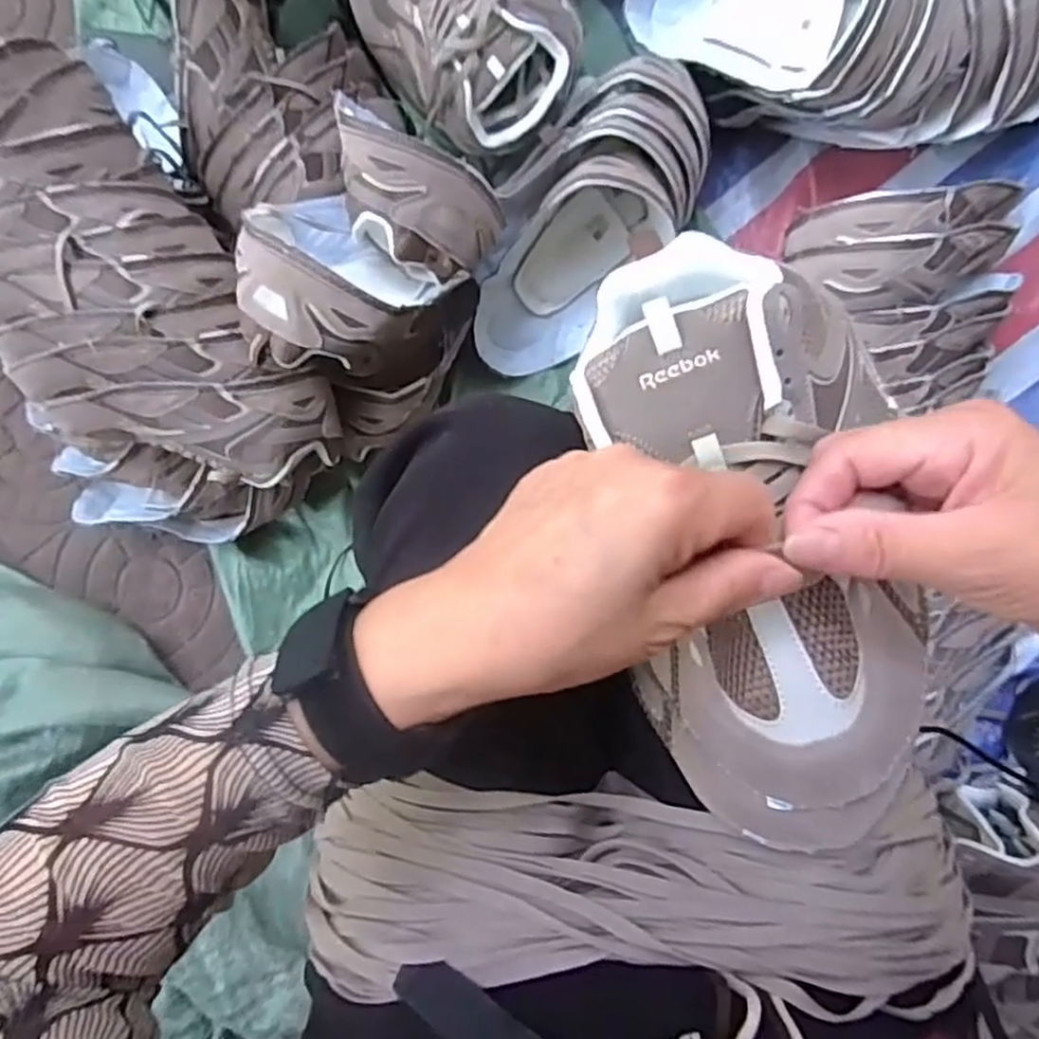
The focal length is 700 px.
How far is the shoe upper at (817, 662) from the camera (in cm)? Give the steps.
Opposite edges: (697, 232), (829, 849)
Actual span ~ 28.3 cm
Span in pixels = sqrt((829 - 697)**2 + (849 - 232)**2) = 631 px
Distance from the camera = focal length * actual span / span in pixels = 700 * 28.3 / 631 = 31.4 cm
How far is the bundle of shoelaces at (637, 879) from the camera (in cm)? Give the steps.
Opposite edges: (305, 904), (968, 904)
Actual span ~ 32.5 cm
Span in pixels = 968 - 305 = 663 px
Distance from the camera = focal length * actual span / span in pixels = 700 * 32.5 / 663 = 34.3 cm
